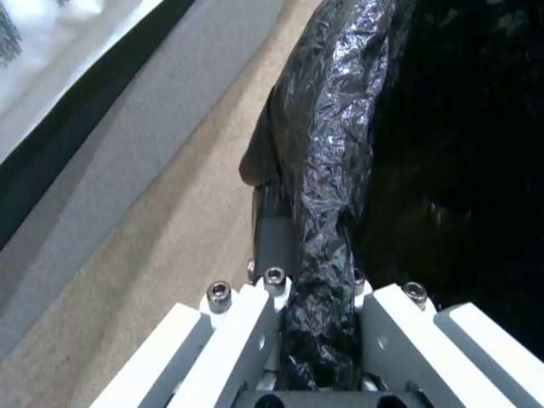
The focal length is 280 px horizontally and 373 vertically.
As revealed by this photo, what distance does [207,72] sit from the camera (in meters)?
0.544

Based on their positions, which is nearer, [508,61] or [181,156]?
[508,61]

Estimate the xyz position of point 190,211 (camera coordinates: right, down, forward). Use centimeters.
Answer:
(-15.6, 0.7, 51.6)

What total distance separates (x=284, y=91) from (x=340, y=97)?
1.14 inches

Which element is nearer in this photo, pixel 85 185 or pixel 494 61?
pixel 494 61

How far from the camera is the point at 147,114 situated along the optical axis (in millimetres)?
450

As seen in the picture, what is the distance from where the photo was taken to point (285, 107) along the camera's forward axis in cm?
12.0

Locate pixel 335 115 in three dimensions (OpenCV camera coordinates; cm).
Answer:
(2.3, -2.5, 10.2)

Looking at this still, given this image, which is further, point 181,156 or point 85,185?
point 181,156

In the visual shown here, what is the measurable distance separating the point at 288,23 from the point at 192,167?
404mm

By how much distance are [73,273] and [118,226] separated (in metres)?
0.088

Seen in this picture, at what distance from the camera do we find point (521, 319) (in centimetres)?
19.9

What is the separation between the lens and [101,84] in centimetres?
32.1

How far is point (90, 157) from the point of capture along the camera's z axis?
0.394m

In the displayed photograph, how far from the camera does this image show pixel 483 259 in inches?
8.55

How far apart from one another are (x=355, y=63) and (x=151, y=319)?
0.441 m

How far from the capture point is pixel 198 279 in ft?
1.529

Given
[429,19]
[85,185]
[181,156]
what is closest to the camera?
[429,19]

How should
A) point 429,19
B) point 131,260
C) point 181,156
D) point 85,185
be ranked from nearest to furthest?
point 429,19
point 85,185
point 131,260
point 181,156

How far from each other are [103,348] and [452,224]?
479 millimetres

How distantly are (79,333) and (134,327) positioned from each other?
86 millimetres

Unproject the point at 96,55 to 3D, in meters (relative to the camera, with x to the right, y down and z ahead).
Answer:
(-0.166, -0.105, 0.257)

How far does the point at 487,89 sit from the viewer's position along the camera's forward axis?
17.3 centimetres
